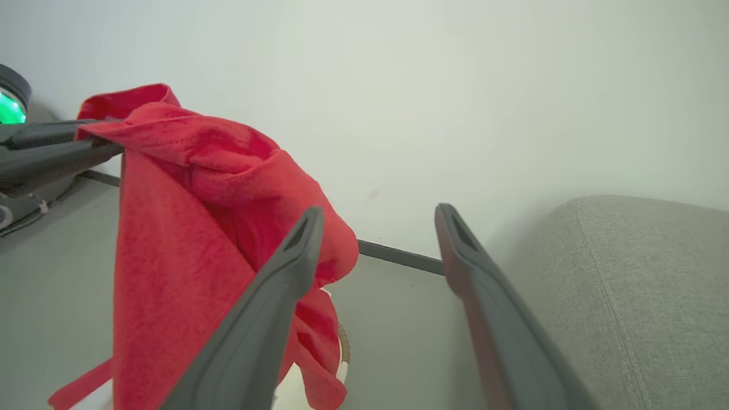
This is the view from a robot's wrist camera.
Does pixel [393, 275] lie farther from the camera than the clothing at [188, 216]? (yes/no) yes
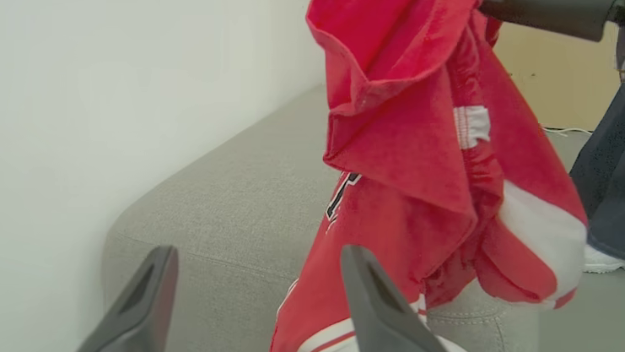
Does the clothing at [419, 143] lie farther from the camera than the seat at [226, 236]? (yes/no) no
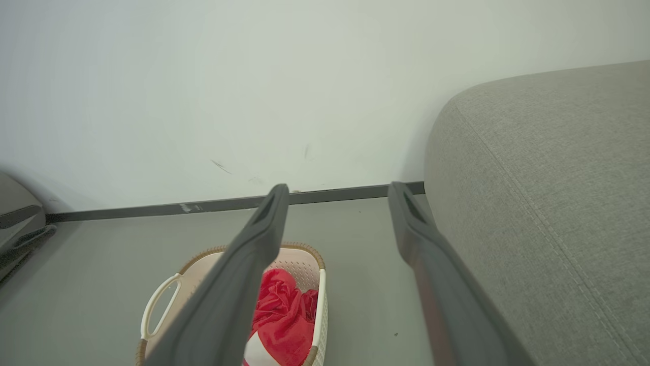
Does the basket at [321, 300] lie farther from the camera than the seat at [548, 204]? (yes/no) yes
